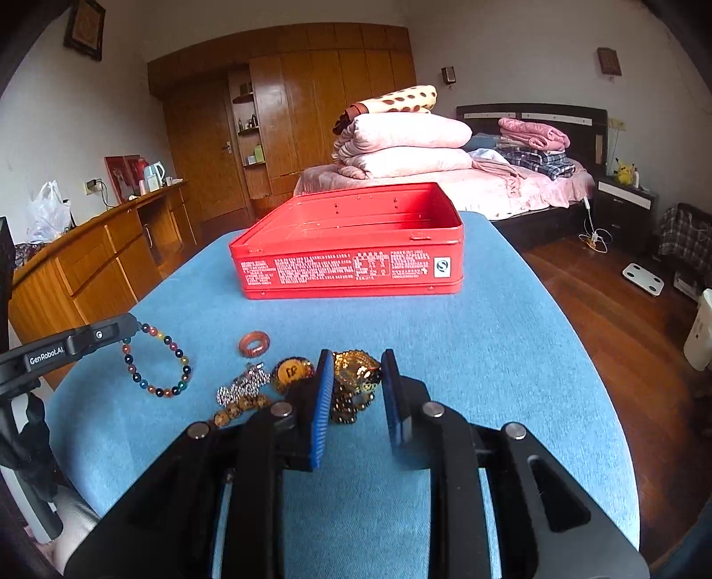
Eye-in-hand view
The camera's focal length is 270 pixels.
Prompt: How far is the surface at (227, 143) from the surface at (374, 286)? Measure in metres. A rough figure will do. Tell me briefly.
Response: 4.0m

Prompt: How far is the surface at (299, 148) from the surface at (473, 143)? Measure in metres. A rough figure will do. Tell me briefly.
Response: 2.1m

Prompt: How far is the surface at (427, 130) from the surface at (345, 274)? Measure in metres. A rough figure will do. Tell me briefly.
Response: 1.2m

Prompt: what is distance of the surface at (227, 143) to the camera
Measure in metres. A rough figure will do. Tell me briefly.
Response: Depth: 3.1m.

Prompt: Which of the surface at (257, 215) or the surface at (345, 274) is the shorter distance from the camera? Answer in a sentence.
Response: I'd say the surface at (345, 274).

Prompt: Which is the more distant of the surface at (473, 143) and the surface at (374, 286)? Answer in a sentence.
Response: It's the surface at (473, 143).

